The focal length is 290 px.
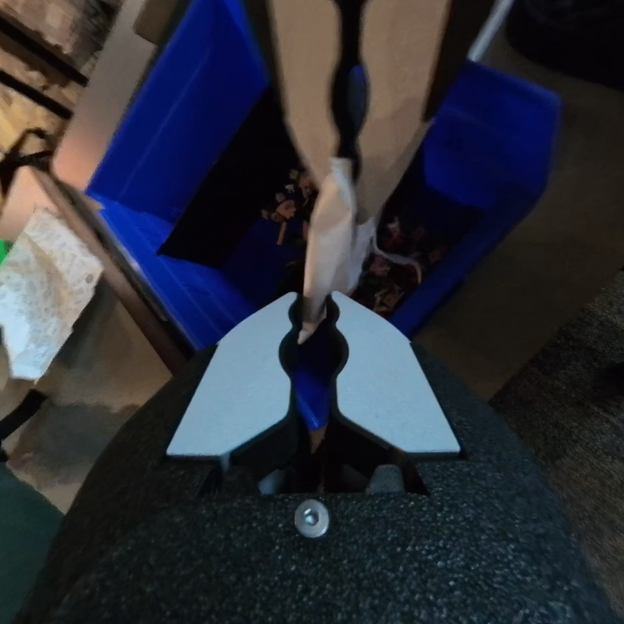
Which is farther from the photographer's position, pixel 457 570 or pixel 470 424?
pixel 470 424

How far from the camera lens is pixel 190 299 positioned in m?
0.229

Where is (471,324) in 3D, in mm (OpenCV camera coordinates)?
(119, 10, 219)

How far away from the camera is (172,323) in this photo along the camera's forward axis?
1.177 ft

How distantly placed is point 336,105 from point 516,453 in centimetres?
13.5

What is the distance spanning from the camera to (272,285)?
292mm

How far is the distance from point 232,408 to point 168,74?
1.021ft

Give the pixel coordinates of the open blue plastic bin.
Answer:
[190,117]

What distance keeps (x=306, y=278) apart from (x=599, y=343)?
0.892 metres

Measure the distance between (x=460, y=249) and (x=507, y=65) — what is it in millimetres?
165

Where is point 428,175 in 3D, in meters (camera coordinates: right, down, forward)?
(0.091, -0.106, 0.230)

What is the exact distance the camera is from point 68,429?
0.380 meters

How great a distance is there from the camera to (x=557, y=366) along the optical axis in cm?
72.1

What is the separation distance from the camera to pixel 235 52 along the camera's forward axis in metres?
0.274

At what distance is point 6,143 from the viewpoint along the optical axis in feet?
7.913

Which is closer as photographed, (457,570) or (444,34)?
(457,570)

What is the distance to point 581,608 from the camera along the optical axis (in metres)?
0.042

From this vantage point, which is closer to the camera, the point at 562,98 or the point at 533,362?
the point at 562,98
